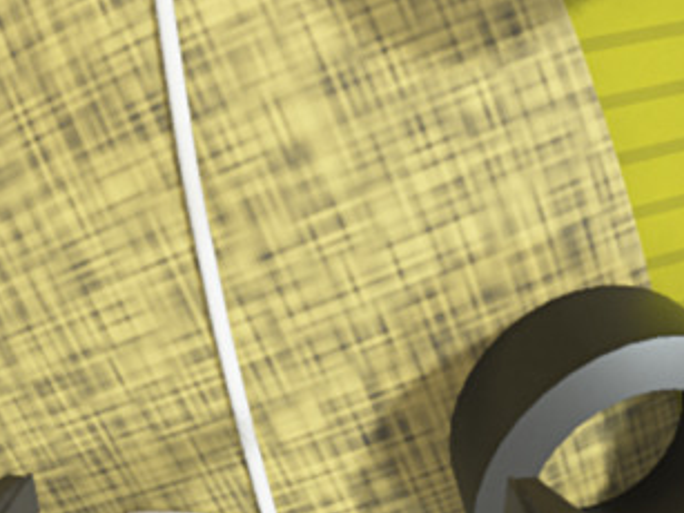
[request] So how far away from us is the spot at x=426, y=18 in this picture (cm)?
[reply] It's 20.3 cm away.
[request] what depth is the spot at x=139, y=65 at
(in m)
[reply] The depth is 0.205 m.
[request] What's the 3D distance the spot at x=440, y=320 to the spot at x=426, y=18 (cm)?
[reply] 9.7 cm or so.
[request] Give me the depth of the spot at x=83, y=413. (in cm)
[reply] Around 23.7 cm.
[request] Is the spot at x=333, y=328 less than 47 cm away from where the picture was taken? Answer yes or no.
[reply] Yes
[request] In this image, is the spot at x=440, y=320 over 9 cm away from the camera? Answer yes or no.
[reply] Yes
